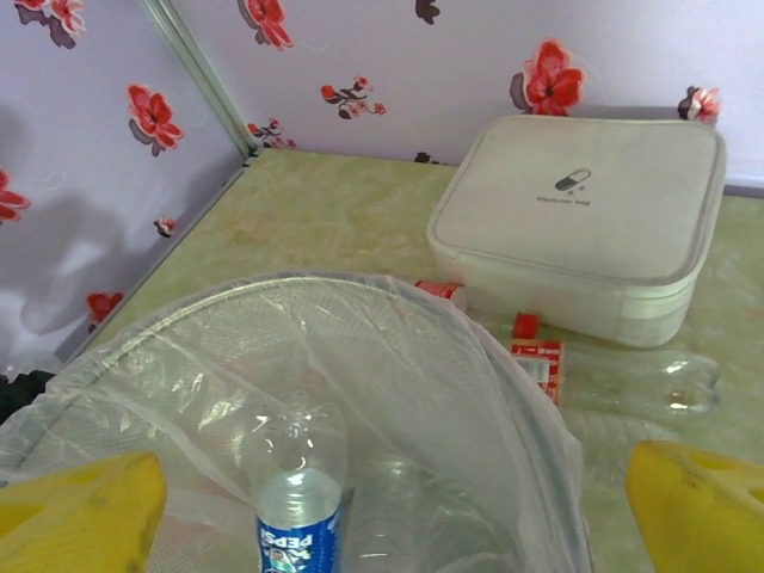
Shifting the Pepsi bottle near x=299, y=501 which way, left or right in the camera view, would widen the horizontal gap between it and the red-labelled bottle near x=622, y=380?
left
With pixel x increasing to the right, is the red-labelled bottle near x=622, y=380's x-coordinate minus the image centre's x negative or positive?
positive
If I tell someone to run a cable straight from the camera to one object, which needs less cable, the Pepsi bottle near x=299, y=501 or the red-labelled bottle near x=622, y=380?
the Pepsi bottle
